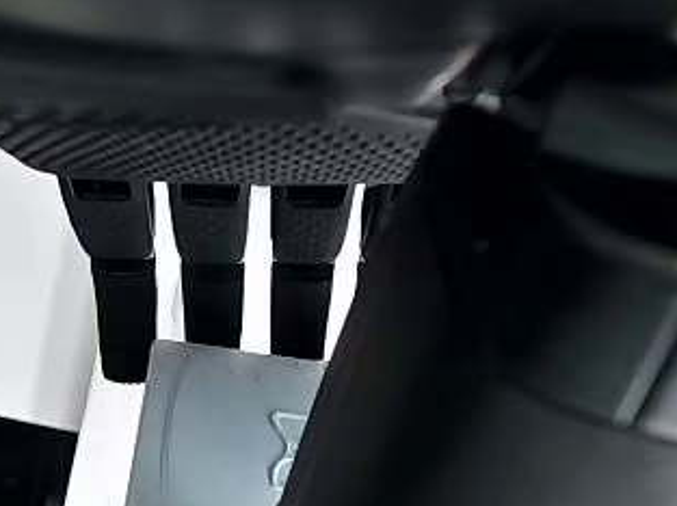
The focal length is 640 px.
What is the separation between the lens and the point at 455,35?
55 mm

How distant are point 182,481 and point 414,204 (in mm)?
73

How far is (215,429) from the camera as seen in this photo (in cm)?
11.3

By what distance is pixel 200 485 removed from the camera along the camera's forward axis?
0.350 ft

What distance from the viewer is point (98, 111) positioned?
0.230ft

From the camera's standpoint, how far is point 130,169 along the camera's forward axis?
0.093 m

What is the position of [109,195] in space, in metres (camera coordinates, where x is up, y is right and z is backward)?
(0.010, -0.039, -0.109)

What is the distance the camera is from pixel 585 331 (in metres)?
0.049

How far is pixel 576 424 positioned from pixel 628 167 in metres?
0.020

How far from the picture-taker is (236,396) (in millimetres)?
117

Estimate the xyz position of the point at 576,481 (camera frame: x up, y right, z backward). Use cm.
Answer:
(-1.8, 1.9, -5.2)

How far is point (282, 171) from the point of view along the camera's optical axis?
0.299 ft

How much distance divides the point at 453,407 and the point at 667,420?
0.015 meters

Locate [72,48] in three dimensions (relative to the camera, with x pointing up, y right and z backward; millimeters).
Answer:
(17, -22, -56)

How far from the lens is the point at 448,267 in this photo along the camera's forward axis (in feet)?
0.178

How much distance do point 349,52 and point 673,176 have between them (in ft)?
0.089

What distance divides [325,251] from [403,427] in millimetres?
85

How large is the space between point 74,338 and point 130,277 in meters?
0.474
